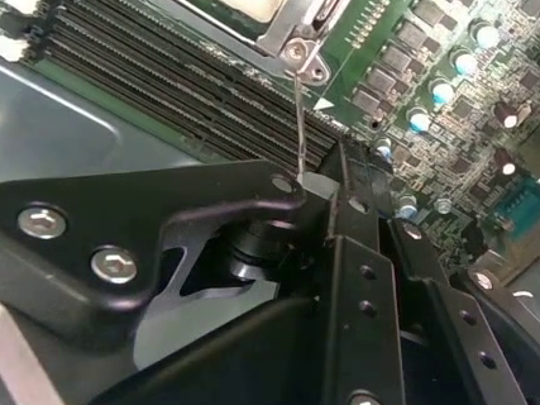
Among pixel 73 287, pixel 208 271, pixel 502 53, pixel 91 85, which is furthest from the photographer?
pixel 91 85

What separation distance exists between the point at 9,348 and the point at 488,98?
0.187 metres

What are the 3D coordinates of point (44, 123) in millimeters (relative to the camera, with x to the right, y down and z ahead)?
(-93, -33, 217)

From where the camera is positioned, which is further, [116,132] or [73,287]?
[116,132]

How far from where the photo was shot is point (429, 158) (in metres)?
0.215

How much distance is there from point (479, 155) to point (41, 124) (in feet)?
0.612

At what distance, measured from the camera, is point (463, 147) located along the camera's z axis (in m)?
0.210

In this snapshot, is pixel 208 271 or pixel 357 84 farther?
pixel 357 84

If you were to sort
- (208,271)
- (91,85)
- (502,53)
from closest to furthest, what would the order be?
(208,271) → (502,53) → (91,85)

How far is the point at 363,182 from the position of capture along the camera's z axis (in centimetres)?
13.5

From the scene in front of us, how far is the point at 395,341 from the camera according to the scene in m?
0.076

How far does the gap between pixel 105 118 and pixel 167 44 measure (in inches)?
1.71

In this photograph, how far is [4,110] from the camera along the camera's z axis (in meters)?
0.217

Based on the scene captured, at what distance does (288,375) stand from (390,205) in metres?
0.072

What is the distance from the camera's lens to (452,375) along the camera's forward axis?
0.254ft

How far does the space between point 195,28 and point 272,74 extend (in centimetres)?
3.4

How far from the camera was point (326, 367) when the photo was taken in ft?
0.219

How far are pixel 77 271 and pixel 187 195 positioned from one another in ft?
0.093

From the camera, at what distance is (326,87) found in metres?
0.205

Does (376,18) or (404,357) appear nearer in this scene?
(404,357)

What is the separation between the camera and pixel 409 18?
0.606ft

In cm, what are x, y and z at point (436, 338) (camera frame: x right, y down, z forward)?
(2.9, 2.4, 8.6)

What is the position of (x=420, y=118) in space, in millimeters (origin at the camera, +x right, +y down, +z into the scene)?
(61, -34, 197)
